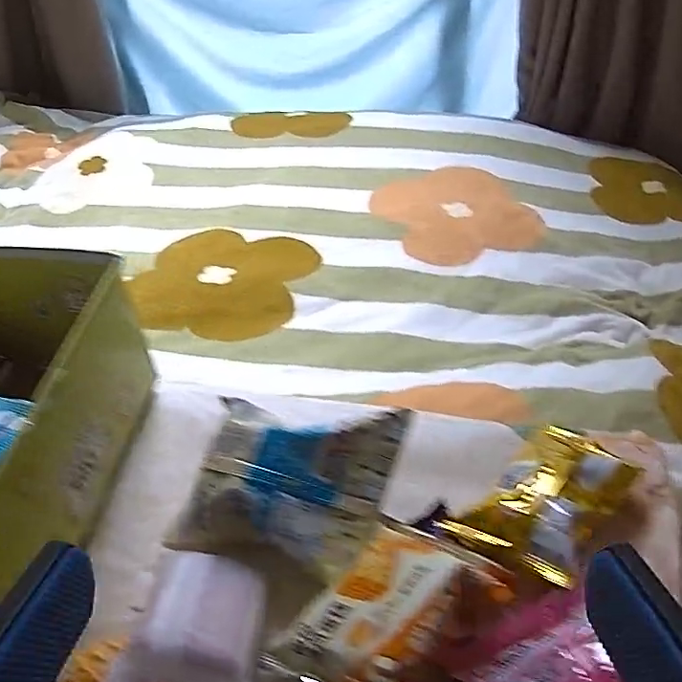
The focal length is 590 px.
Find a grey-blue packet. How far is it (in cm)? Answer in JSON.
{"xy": [297, 477], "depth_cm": 33.3}
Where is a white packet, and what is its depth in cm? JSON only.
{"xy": [201, 621], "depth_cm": 28.5}
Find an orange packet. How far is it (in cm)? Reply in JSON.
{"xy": [392, 621], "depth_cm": 26.4}
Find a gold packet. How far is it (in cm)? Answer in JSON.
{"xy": [555, 496], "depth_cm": 33.0}
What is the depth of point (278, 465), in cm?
33.2
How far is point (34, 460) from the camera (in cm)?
28.9
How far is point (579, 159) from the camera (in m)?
1.045
